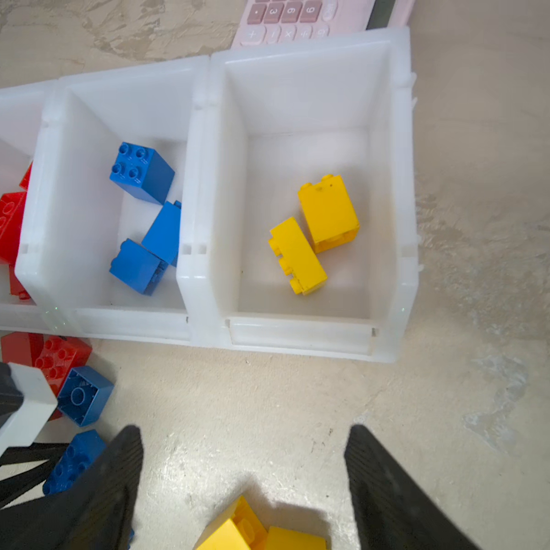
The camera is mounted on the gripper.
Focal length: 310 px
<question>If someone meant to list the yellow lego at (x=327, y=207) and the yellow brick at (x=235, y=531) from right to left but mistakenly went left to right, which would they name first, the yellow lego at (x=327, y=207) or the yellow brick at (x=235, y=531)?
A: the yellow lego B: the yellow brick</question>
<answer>B</answer>
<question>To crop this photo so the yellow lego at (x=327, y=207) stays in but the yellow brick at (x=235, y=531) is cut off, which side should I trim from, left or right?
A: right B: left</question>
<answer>B</answer>
